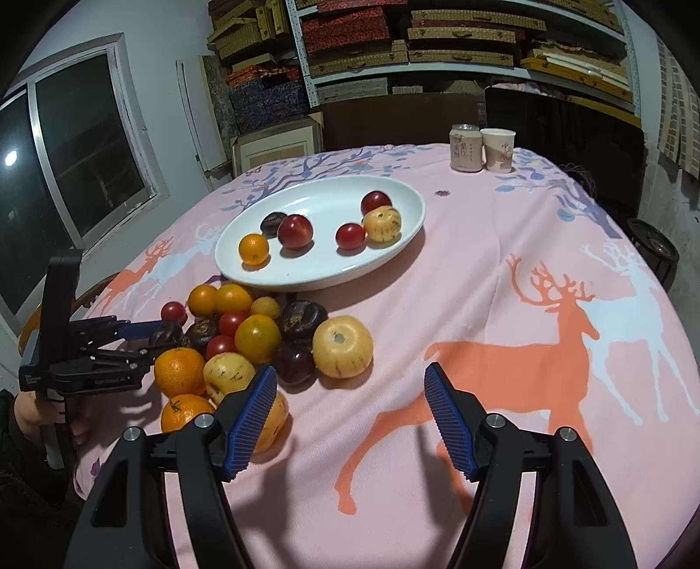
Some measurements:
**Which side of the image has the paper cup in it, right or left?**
Right.

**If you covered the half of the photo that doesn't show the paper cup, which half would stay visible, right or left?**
Right.

